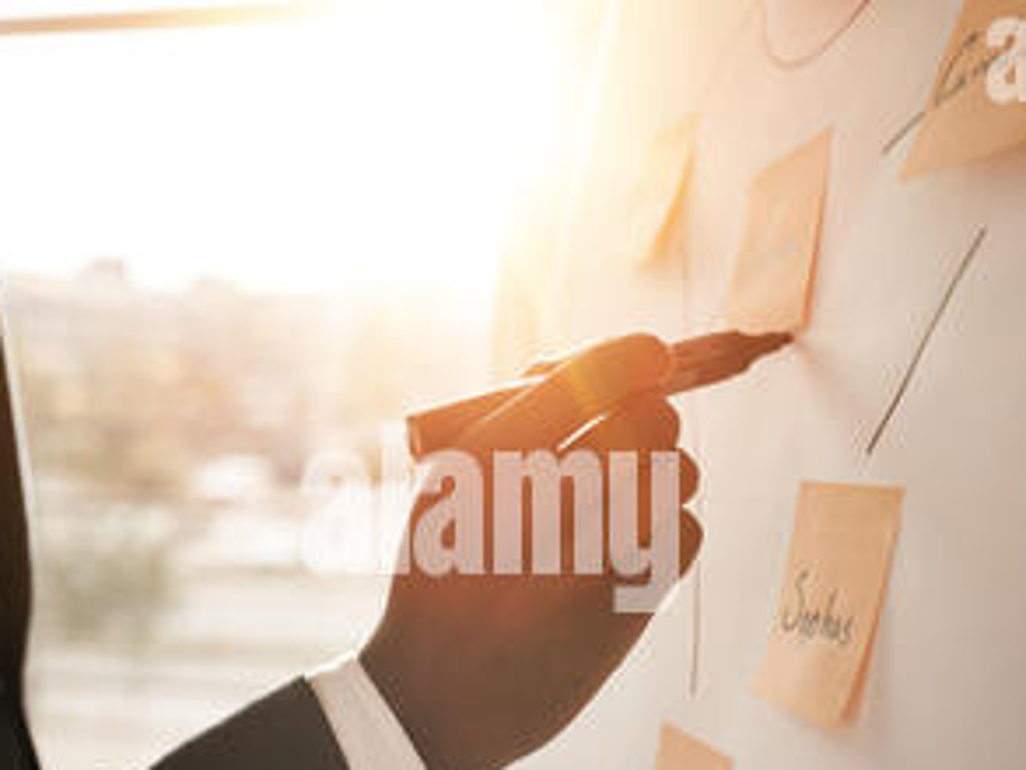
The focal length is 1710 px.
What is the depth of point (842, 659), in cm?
54.1
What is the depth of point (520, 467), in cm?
52.7
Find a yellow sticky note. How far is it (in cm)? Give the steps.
Pixel: (831, 600)
Opposite edges: (803, 715), (856, 488)
Size in pixels = √((856 - 803)² + (715 - 488)²) = 233 px
Real size ≈ 7.5 cm
Distance from the camera = focal length · real size / size in pixels = 1710 · 7.5 / 233 = 55.0 cm
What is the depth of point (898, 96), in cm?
53.9
